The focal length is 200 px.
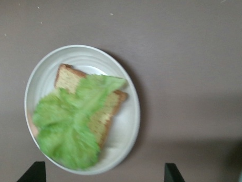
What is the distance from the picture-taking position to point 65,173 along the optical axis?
14.23 inches

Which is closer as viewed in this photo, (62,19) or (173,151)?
(173,151)

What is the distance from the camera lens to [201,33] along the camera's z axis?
0.27 m

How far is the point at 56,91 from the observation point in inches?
12.59

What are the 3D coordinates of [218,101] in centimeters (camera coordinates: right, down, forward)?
(13.0, 1.4, 26.9)

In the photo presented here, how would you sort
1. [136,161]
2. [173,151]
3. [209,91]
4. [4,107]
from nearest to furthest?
[209,91] < [173,151] < [136,161] < [4,107]

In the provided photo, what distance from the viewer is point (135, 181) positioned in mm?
317

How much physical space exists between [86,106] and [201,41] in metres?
0.18

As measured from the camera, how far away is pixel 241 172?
26.4 cm

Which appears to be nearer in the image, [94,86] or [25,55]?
[94,86]

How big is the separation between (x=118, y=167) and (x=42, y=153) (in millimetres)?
153

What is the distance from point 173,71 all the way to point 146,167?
0.15 m

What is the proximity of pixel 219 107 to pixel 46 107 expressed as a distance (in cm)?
24.8

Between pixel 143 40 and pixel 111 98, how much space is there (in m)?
0.10

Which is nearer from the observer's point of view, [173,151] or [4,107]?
[173,151]

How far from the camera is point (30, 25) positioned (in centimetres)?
36.6

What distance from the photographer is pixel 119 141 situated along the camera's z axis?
31.3 cm

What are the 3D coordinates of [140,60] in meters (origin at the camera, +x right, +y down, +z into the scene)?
(0.029, -0.045, 0.302)

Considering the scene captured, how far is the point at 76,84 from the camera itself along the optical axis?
31.3 cm

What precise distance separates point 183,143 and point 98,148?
4.96 inches

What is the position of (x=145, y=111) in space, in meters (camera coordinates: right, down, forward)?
(0.036, 0.030, 0.304)

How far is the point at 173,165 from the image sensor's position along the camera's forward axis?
140 millimetres

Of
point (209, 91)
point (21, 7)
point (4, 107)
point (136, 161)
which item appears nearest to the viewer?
point (209, 91)
